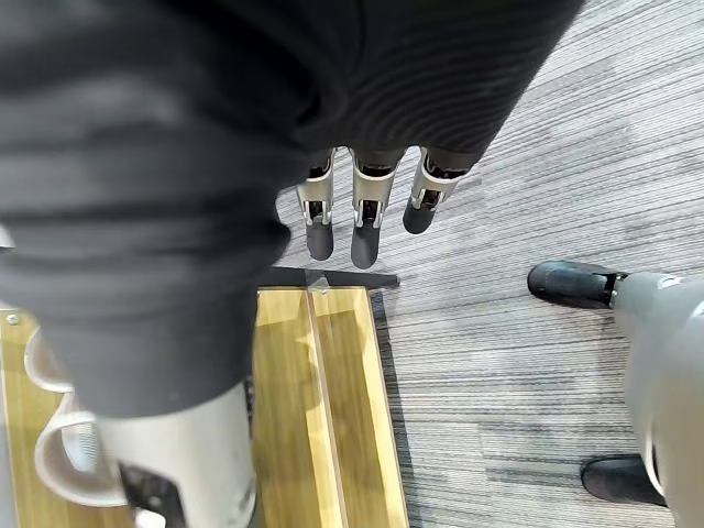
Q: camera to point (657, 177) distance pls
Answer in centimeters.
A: It's roughly 46 centimeters from the lens.
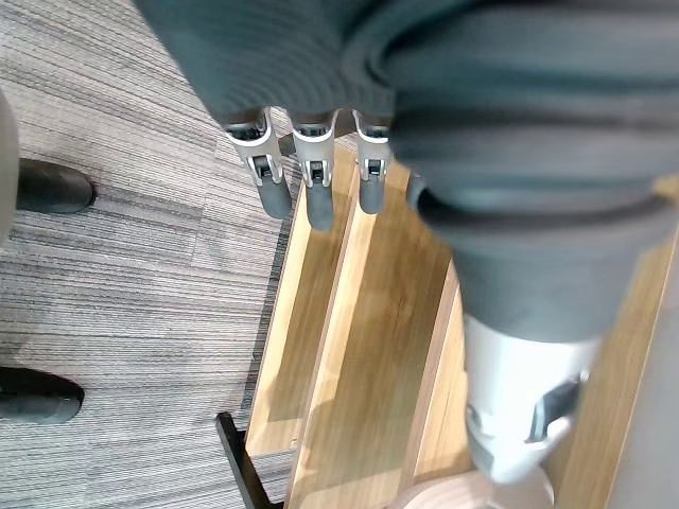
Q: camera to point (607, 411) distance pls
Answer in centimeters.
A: It's roughly 32 centimeters from the lens.
